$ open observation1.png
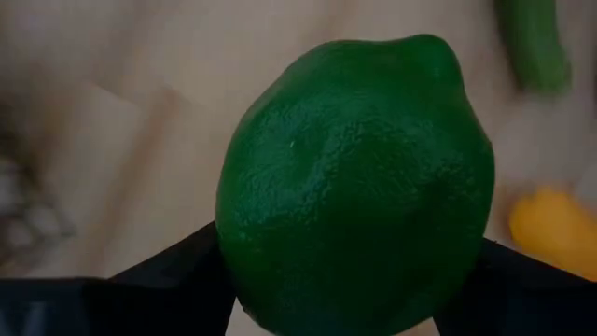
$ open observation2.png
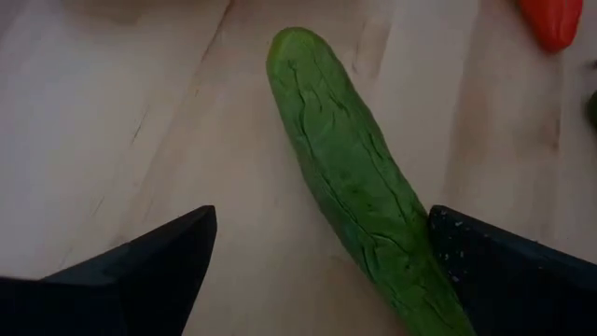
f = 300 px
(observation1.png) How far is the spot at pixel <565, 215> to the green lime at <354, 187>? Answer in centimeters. about 26.6 cm
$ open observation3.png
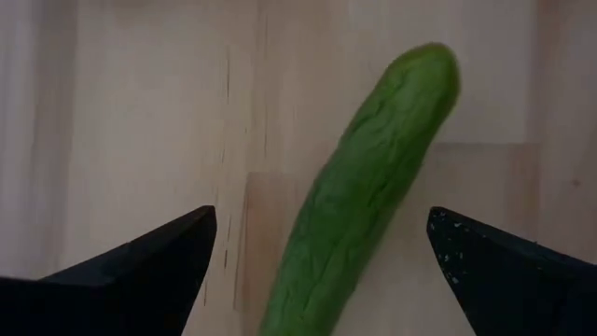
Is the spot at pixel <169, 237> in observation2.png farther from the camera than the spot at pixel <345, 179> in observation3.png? no
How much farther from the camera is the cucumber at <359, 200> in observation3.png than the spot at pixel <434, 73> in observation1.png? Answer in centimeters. 4.9 cm
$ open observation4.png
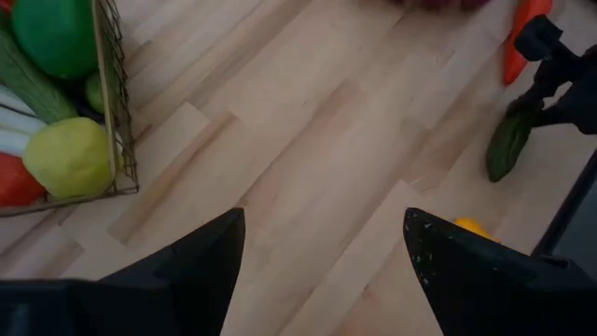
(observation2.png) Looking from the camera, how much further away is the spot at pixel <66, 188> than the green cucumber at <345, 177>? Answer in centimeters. about 2.8 cm
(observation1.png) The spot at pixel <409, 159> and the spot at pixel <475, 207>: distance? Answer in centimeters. about 1.9 cm
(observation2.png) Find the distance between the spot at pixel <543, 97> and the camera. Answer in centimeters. about 13.3 cm
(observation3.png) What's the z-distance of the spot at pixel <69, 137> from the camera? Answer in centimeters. about 17.8 cm
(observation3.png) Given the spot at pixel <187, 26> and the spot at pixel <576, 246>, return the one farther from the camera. the spot at pixel <187, 26>
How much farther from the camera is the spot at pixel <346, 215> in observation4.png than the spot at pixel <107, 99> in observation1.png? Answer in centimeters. 14.6 cm
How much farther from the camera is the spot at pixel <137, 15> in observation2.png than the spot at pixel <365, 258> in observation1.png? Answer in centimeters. 8.6 cm
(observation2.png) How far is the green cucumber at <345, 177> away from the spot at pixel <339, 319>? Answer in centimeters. about 5.4 cm
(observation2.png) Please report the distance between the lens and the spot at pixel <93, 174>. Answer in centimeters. about 13.0 cm
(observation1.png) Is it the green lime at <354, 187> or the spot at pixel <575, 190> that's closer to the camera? the green lime at <354, 187>
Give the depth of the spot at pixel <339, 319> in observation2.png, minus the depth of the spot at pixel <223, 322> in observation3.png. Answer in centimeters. -4.8 cm
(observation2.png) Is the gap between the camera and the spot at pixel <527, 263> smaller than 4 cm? no
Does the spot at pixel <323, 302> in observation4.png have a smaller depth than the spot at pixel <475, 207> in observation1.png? no
